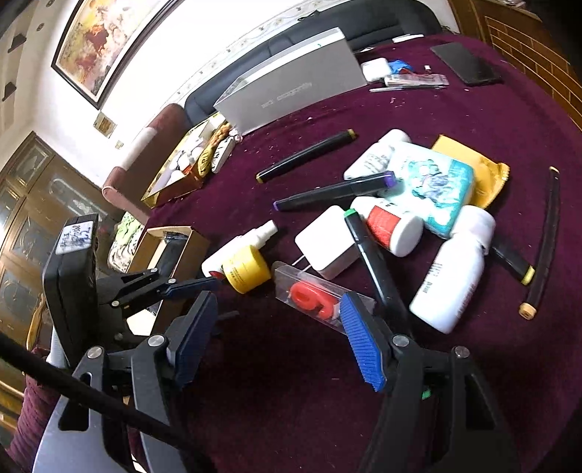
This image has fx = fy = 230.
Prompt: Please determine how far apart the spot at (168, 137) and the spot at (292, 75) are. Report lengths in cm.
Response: That's roughly 151.1 cm.

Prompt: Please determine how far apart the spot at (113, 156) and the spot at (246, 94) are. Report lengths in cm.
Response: That's roughly 271.8 cm.

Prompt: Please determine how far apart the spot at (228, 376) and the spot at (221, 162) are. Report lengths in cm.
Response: That's roughly 38.5 cm.

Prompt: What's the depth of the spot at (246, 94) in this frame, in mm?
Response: About 361 mm from the camera.

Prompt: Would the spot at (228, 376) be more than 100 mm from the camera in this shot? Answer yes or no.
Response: Yes

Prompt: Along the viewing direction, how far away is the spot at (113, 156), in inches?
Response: 78.9 in or so.

